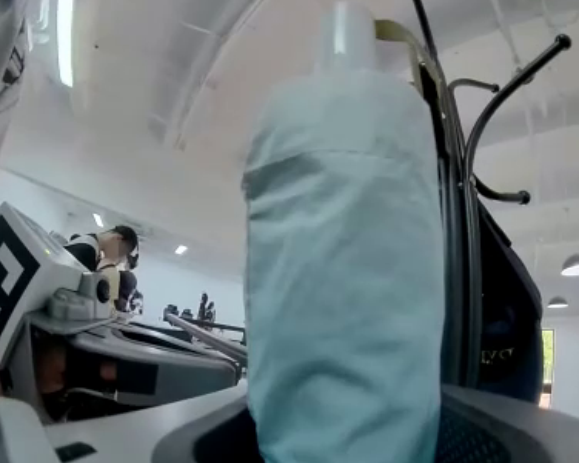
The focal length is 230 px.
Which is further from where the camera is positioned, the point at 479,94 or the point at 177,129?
the point at 177,129

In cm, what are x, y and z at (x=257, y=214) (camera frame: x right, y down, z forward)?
(-1.1, -0.6, 8.8)

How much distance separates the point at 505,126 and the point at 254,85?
10.164ft

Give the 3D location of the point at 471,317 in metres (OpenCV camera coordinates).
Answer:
(0.158, 0.072, 0.153)

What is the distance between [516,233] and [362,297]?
5239mm

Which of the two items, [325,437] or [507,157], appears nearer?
[325,437]

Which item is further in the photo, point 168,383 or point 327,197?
point 168,383

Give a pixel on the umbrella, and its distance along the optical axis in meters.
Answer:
[347, 348], 0.062 meters

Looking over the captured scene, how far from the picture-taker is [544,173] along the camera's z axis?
2.159m

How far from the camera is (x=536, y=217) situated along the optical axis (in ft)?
8.897

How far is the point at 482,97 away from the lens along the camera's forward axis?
6.562ft

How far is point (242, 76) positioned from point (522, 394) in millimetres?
3281

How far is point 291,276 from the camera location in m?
0.072

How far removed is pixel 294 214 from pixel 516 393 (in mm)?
245

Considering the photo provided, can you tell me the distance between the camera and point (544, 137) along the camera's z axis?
1841 mm

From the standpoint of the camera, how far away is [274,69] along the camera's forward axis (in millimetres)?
2523

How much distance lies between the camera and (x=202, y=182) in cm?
438.4

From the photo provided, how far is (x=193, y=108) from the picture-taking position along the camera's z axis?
3.030 metres

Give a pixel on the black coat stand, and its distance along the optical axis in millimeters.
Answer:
(461, 194), 210 millimeters
